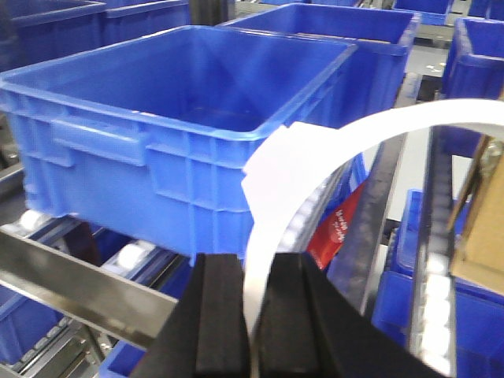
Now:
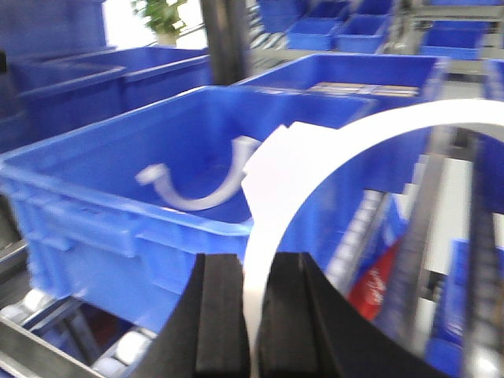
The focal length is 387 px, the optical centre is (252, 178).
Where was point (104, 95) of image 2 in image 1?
[85, 29]
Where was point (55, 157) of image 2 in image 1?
[51, 80]
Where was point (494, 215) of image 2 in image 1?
[454, 158]
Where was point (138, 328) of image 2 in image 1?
[136, 241]
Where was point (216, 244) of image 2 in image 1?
[223, 153]
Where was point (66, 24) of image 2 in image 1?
out of view
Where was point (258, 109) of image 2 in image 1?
[243, 50]
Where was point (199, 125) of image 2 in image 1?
[184, 64]
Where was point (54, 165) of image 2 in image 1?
[50, 88]
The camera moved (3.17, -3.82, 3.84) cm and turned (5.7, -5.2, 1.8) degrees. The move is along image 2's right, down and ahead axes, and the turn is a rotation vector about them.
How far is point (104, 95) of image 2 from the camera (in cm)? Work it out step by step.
Same point in image 1: (85, 29)
Lens distortion: small
Corrected for the turn = (85, 29) rotated by (-5.7, 5.2, -1.8) degrees = (126, 80)
Shift in x = 126 - 104 = 22 px
Pixels from centre = 126 - 252 = -126 px
Depth = (focal length * move right - pixels from centre * move ahead) / shift = (387 * 3.17 - (-126) * 3.84) / 22 = (1226.79 - (-483.84)) / 22 = 1710.63 / 22 = 77.8 cm
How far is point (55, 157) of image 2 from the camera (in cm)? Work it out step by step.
Same point in image 1: (51, 80)
Lens distortion: small
Corrected for the turn = (51, 80) rotated by (-5.7, 5.2, -1.8) degrees = (95, 129)
Shift in x = 95 - 55 = 40 px
Pixels from centre = 95 - 252 = -157 px
Depth = (focal length * move right - pixels from centre * move ahead) / shift = (387 * 3.17 - (-157) * 3.84) / 40 = (1226.79 - (-602.88)) / 40 = 1829.67 / 40 = 45.7 cm
